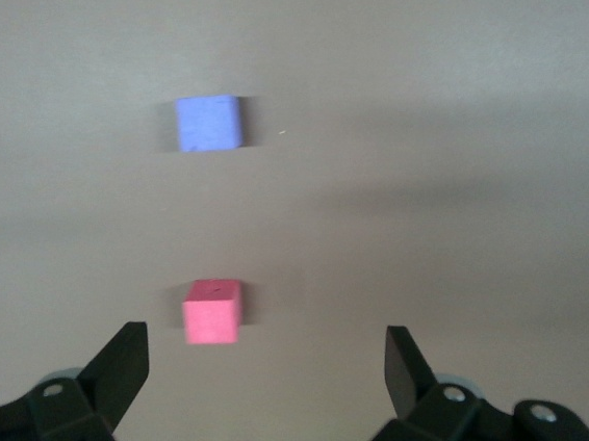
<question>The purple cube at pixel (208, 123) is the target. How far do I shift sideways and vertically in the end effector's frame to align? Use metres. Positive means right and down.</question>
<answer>(-0.082, -0.117)</answer>
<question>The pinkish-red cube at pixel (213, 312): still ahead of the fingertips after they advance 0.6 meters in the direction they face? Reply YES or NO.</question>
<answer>NO</answer>
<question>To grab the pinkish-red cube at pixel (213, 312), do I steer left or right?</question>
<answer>left</answer>
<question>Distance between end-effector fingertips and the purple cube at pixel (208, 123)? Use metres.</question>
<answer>0.322</answer>
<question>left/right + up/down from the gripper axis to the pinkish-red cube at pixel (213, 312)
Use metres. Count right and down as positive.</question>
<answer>(-0.087, 0.110)</answer>
